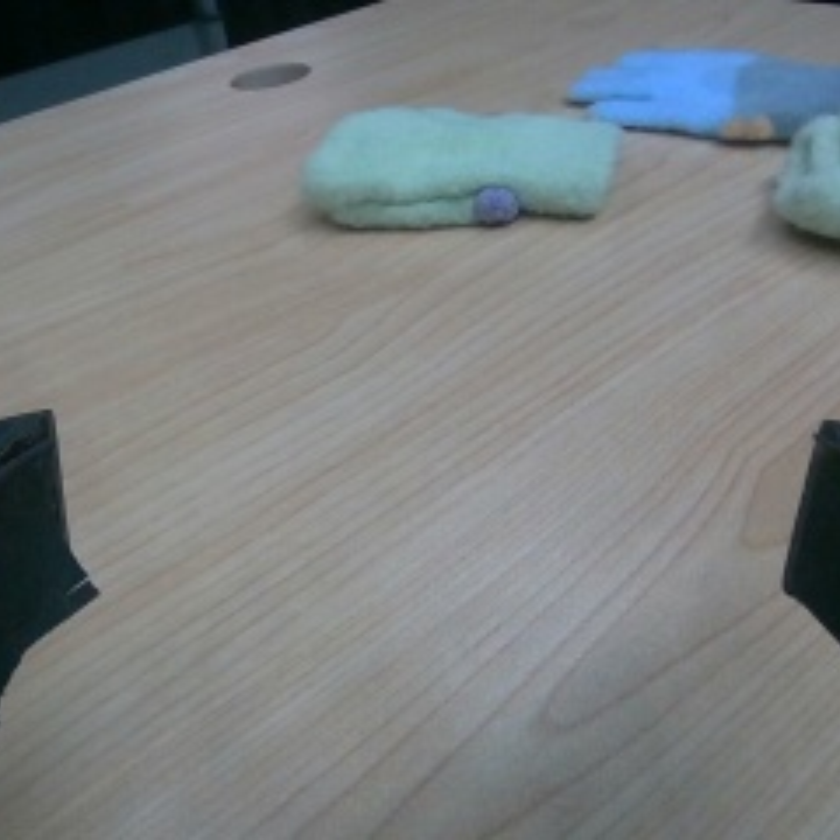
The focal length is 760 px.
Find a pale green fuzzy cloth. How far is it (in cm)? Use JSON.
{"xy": [400, 166], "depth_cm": 27.0}
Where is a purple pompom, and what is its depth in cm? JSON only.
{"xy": [498, 204], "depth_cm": 26.1}
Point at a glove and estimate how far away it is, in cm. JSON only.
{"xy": [726, 96], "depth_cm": 30.5}
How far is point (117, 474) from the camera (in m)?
0.193
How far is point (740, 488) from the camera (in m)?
0.162
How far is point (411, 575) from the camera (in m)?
0.156
